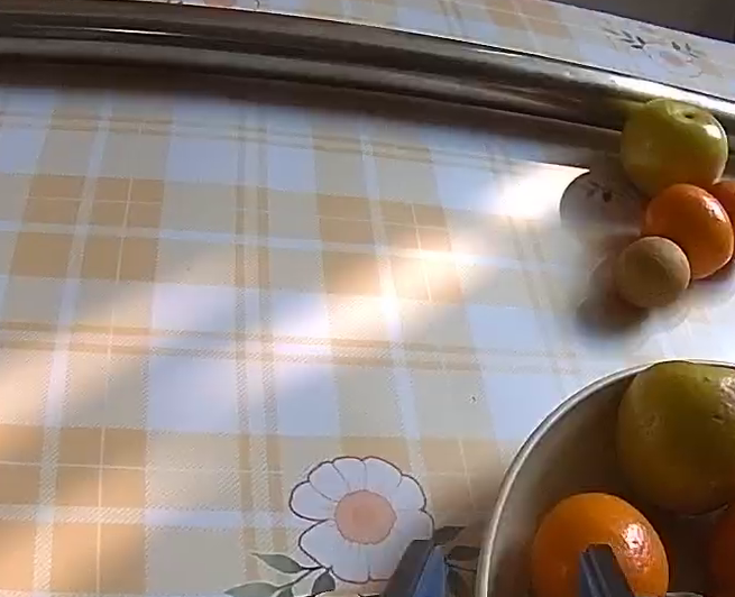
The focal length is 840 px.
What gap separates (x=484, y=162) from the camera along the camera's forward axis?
0.35 m

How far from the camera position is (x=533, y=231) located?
0.33 meters

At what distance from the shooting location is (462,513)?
233 mm

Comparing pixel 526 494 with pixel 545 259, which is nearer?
pixel 526 494

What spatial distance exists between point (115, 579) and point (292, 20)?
0.23m

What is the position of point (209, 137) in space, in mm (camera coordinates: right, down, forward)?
(-62, -62, 318)

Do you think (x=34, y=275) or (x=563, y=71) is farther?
(x=563, y=71)

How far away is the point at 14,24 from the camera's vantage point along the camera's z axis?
30.7cm

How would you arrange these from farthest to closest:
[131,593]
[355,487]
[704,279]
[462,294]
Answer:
[704,279]
[462,294]
[355,487]
[131,593]

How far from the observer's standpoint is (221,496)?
22.0 cm

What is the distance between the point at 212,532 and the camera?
21.3 centimetres

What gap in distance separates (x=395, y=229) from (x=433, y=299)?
0.03 metres

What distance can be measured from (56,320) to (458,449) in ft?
0.42

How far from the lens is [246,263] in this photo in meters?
0.28

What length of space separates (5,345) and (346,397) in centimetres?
10.6

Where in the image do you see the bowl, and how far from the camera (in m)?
(524, 480), 0.214 m

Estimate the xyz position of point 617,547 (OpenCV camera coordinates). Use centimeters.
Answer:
(6.1, 6.1, 19.4)

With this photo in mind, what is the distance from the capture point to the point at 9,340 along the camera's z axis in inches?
9.35
